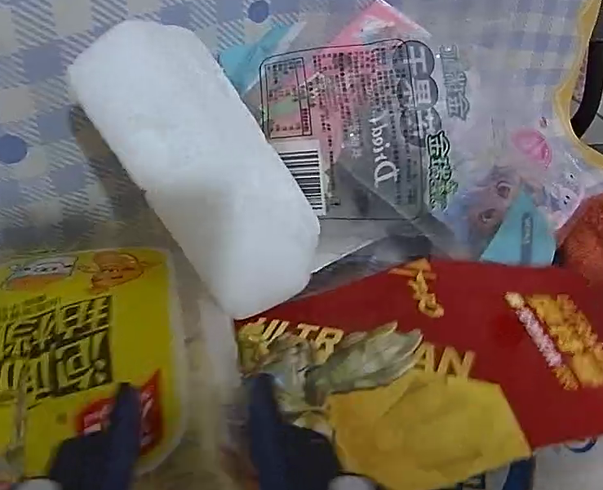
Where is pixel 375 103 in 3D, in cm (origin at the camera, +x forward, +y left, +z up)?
(22.4, -3.6, 6.4)

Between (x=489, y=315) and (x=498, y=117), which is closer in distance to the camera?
(x=489, y=315)

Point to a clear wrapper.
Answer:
(357, 109)

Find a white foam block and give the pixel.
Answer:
[194,167]

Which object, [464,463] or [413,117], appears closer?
[464,463]

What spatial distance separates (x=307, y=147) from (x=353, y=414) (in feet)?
0.39

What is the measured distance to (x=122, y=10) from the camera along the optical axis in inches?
6.88

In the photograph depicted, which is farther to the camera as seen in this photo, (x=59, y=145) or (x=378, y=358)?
(x=59, y=145)

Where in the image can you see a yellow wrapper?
[64, 346]

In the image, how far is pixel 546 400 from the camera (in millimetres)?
127

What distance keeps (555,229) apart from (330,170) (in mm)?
103

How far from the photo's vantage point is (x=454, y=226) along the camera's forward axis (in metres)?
0.20

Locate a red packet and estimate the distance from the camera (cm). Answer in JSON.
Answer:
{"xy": [480, 354], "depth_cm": 14.1}

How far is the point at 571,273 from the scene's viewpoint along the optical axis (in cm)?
18.4

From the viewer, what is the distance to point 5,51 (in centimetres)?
15.4

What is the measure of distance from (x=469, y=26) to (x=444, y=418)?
0.26 m

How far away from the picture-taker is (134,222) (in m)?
0.24

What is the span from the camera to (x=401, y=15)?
0.798 ft

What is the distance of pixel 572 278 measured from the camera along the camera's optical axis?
0.18 m

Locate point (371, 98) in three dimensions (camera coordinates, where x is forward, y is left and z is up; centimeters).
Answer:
(22.4, -3.4, 6.7)

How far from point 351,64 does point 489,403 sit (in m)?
0.17
